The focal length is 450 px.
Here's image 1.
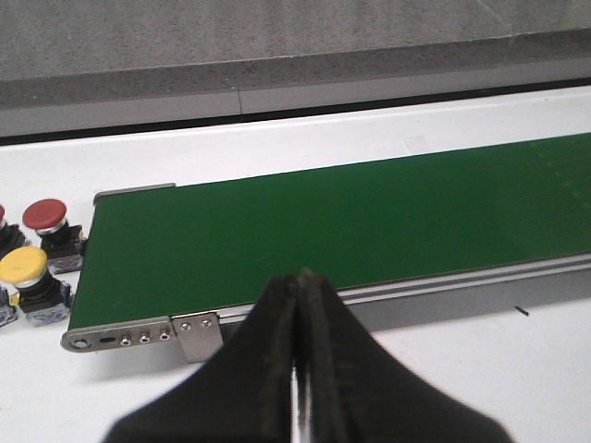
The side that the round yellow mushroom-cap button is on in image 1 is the left.
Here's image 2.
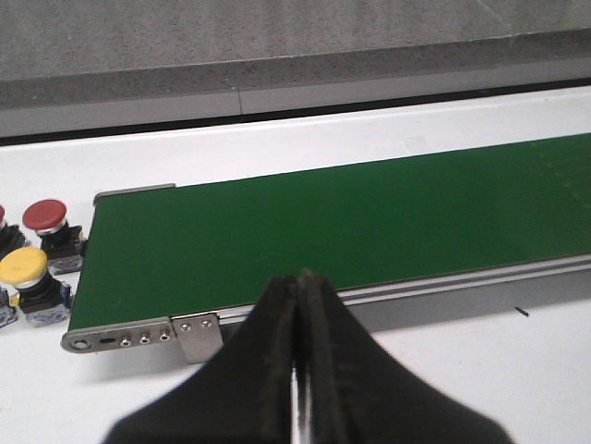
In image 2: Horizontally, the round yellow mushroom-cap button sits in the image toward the left.
